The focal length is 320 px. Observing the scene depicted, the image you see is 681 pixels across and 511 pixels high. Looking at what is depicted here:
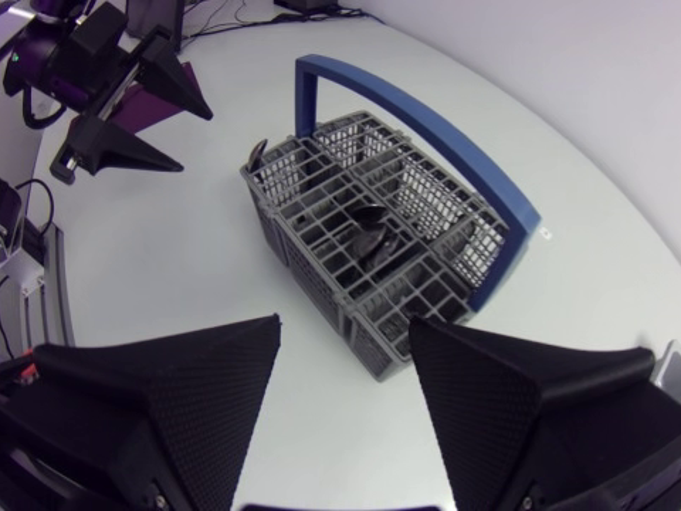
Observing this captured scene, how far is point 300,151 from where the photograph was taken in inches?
11.08

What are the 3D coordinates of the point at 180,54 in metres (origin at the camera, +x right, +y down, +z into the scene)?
(-0.438, -0.535, 0.670)

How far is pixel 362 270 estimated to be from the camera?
0.224m

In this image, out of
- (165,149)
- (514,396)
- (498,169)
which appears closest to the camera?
(514,396)

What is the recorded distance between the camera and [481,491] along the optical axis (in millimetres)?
62

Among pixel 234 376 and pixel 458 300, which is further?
pixel 458 300

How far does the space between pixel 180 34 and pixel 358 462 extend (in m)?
0.963

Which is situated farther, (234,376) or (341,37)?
(341,37)

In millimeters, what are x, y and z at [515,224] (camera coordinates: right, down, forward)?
(85, -14, 140)

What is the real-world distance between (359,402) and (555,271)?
29.5cm

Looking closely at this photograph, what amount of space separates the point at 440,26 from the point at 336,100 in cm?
38.2

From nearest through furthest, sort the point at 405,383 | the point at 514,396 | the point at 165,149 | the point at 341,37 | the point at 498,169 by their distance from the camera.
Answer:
1. the point at 514,396
2. the point at 498,169
3. the point at 405,383
4. the point at 165,149
5. the point at 341,37

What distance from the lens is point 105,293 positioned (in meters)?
0.336

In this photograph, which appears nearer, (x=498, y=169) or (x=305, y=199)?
(x=498, y=169)

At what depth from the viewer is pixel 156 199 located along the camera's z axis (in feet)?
1.349

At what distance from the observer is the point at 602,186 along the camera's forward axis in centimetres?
43.7

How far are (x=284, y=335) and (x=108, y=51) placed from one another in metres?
0.307

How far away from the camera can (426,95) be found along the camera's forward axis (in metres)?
0.538

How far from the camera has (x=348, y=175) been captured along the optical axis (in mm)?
265

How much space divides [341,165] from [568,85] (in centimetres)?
52.8

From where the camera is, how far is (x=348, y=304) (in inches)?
8.28

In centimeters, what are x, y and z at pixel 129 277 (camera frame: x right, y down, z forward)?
(-26.8, 3.1, 34.8)

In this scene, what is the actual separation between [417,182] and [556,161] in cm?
38.4
